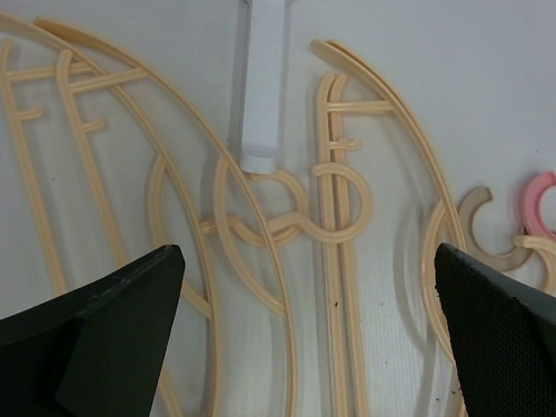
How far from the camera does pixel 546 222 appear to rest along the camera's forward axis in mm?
387

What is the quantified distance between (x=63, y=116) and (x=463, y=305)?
329mm

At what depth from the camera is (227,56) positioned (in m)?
0.371

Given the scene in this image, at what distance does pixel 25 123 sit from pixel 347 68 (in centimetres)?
26.5

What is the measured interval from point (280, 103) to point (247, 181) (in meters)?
0.080

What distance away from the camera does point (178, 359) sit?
32.7cm

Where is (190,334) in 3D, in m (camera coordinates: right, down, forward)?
(-0.065, 0.094, 0.331)

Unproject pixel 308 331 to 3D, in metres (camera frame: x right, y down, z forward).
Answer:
(0.024, 0.097, 0.343)

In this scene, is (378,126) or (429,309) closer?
(429,309)

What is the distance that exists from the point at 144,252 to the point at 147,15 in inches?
7.88

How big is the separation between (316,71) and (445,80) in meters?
0.125

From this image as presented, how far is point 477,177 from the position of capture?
1.266ft

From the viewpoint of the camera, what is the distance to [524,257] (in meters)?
0.377

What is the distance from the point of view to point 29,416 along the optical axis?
73 millimetres

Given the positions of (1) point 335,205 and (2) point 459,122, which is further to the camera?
(2) point 459,122

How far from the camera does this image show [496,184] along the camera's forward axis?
15.26 inches

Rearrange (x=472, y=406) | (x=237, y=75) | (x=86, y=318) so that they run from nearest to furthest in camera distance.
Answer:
(x=86, y=318)
(x=472, y=406)
(x=237, y=75)

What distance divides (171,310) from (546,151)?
399mm

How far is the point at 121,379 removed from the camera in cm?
10.6

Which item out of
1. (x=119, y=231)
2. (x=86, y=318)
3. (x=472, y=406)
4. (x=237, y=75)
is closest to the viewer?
(x=86, y=318)

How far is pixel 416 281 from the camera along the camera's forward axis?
1.185 ft

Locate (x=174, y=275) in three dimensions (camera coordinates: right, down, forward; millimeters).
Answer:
(-34, 22, 144)

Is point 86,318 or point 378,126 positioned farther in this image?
point 378,126
